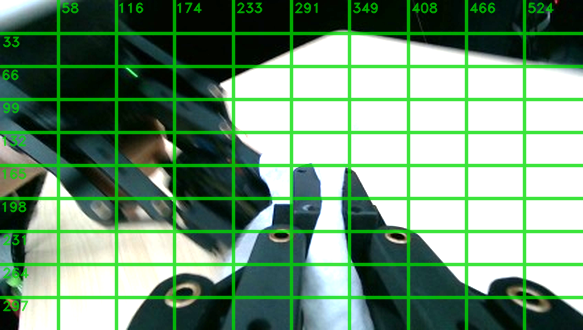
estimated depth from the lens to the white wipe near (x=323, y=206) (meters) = 0.081
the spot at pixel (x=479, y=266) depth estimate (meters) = 0.201
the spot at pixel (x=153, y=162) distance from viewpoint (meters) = 0.181
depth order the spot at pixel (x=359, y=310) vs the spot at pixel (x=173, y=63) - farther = spot at pixel (x=173, y=63)
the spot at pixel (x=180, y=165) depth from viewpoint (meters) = 0.154
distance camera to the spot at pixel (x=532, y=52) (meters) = 1.371
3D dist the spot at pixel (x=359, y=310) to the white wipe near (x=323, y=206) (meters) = 0.026
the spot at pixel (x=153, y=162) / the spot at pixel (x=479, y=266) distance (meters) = 0.223
